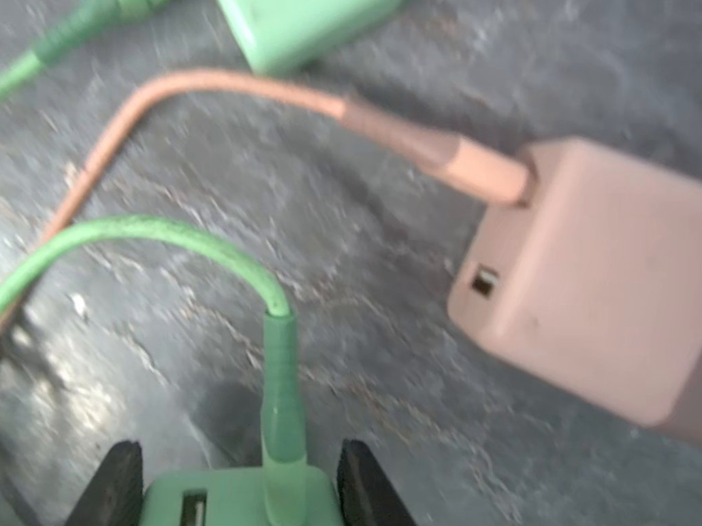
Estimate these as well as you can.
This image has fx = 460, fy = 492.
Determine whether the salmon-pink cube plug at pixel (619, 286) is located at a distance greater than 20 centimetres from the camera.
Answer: no
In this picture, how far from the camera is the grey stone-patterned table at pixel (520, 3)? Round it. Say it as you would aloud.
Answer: eleven centimetres
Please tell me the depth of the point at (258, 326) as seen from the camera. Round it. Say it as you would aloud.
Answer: eleven centimetres
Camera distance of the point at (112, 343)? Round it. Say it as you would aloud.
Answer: eleven centimetres
